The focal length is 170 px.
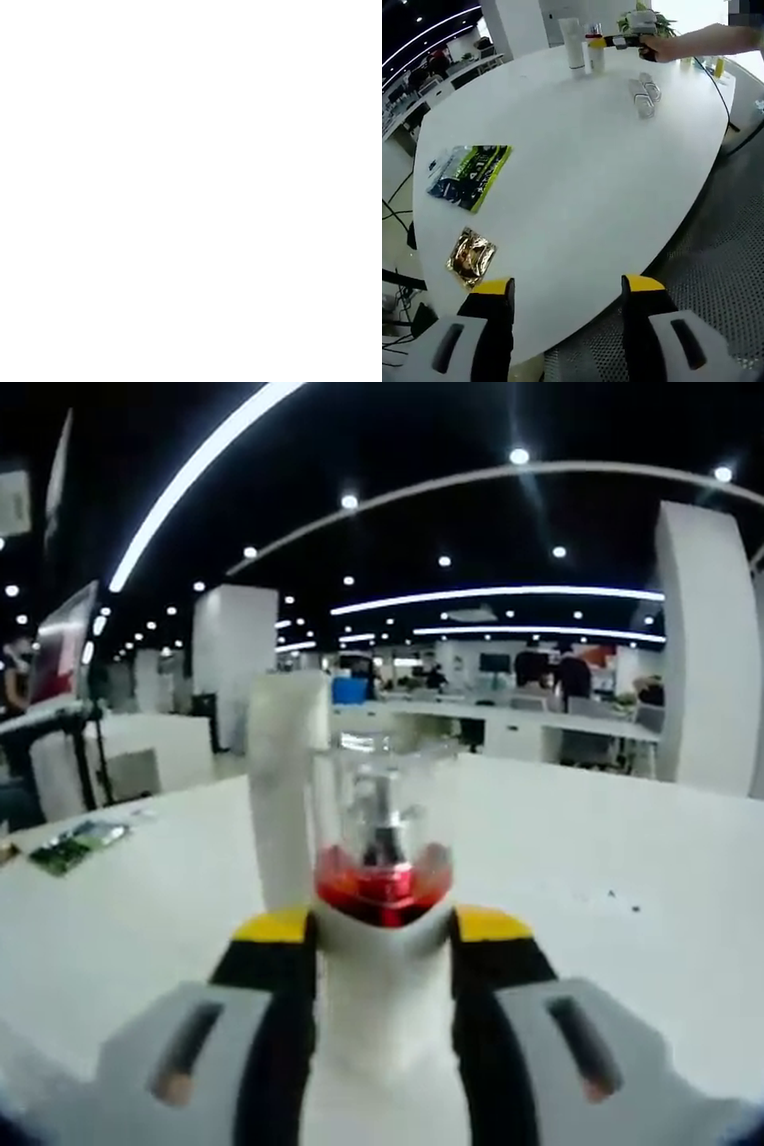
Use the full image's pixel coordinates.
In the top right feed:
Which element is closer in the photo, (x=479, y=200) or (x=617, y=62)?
(x=479, y=200)

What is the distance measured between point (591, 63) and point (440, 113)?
0.621 m

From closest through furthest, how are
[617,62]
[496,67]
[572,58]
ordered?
[572,58] → [617,62] → [496,67]

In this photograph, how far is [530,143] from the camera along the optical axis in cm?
24.5

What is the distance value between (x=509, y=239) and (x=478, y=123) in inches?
11.80

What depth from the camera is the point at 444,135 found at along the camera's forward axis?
1.126 feet

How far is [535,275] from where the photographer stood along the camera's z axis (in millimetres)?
143

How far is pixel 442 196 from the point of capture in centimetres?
21.3

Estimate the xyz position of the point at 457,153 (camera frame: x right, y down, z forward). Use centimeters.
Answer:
(-22.5, -7.7, 26.7)

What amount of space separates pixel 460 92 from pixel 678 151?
3.044 ft

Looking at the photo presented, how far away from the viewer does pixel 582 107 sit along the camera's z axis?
288 millimetres

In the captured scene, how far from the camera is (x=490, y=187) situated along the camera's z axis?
209 millimetres

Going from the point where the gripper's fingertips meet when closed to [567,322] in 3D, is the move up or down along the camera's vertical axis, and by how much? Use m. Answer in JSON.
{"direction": "down", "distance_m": 0.057}

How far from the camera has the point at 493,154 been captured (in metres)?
0.242

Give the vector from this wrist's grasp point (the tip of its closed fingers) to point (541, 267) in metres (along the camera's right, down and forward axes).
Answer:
(-0.022, 0.015, 0.026)

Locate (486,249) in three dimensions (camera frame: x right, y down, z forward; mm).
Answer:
(-96, 64, 161)

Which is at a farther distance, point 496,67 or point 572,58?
point 496,67

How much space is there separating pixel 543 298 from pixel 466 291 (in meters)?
0.093

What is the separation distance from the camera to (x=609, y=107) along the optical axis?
10.95 inches

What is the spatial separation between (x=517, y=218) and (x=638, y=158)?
16.7 centimetres

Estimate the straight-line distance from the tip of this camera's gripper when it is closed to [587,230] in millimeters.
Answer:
51

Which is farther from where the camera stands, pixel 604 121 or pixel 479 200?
pixel 604 121

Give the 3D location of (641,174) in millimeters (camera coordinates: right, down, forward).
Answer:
(83, -20, 190)

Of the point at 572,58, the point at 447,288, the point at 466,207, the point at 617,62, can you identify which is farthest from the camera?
the point at 617,62

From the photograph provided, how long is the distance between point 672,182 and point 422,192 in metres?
0.425

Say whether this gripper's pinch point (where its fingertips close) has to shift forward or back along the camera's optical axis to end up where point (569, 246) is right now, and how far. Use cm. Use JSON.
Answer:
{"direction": "forward", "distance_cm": 3.5}

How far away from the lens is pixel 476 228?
0.178 m
